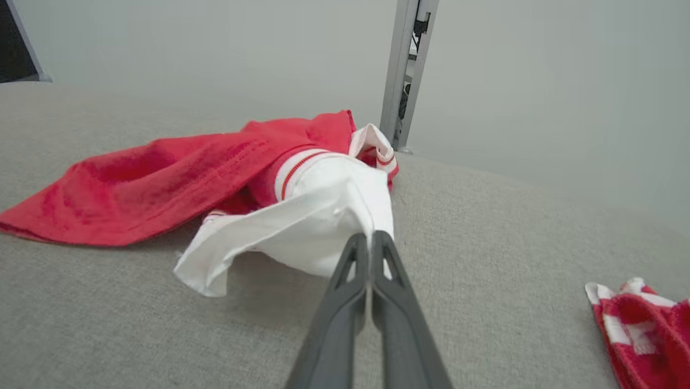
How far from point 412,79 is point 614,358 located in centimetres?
53.7

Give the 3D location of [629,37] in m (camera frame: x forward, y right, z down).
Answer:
(0.454, 0.464, -0.256)

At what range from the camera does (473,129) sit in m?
0.614

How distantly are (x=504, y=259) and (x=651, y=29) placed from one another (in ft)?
1.700

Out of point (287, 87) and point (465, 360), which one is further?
point (287, 87)

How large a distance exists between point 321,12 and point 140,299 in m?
0.558

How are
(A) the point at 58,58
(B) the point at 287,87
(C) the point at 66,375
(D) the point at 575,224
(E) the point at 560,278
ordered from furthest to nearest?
1. (A) the point at 58,58
2. (B) the point at 287,87
3. (D) the point at 575,224
4. (E) the point at 560,278
5. (C) the point at 66,375

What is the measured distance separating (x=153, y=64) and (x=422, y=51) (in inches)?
24.27

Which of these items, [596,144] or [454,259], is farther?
[596,144]

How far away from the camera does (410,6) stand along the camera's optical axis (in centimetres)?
52.9

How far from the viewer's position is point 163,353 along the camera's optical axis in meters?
0.165

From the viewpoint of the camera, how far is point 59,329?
17.0 cm

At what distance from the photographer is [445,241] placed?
25.4cm

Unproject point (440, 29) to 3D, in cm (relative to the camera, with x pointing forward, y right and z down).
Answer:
(53.5, 17.2, -29.6)

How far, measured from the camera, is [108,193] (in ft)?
0.763

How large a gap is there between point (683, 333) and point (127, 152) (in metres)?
0.401

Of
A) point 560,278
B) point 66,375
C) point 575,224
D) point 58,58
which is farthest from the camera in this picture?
point 58,58

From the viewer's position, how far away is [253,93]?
2.293 ft

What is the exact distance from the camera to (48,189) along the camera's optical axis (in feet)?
0.766

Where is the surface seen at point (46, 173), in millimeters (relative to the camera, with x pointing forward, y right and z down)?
(274, -261, -18)

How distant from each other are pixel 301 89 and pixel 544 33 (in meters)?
0.467

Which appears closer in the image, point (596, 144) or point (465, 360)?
point (465, 360)

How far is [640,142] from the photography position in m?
0.529
